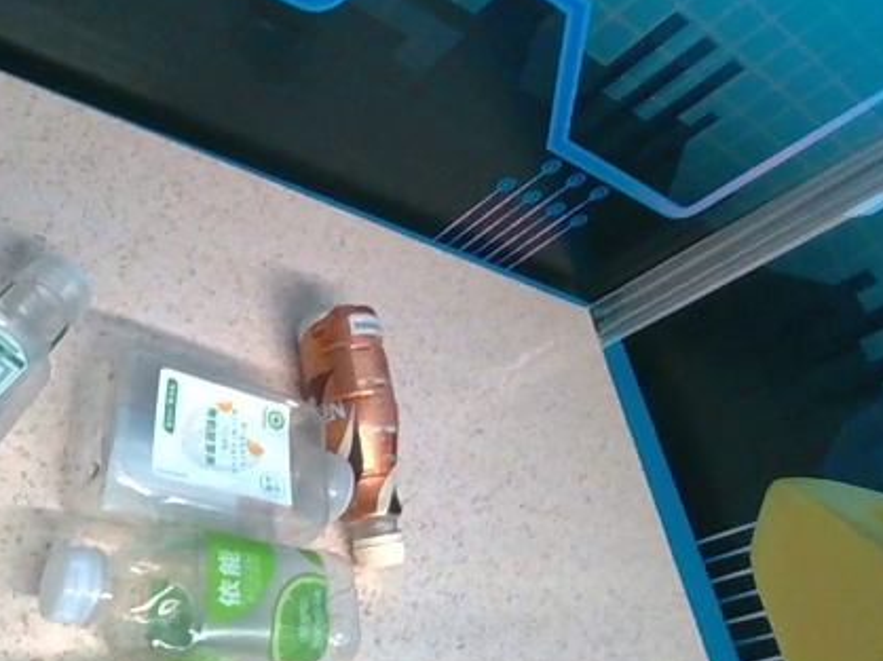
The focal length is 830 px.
Prompt: Pretend the robot grabs the white-labelled bottle at pixel <203, 448> and brings it to the brown bottle at pixel <345, 370>. Does the gripper carry it left or right in the frame?
1) left 2) right
Response: 2) right

Prompt: With a forward move of 0.3m, do the fingertips end up beyond where they'd be level with the brown bottle at pixel <345, 370>?
1) No 2) Yes
Response: 1) No

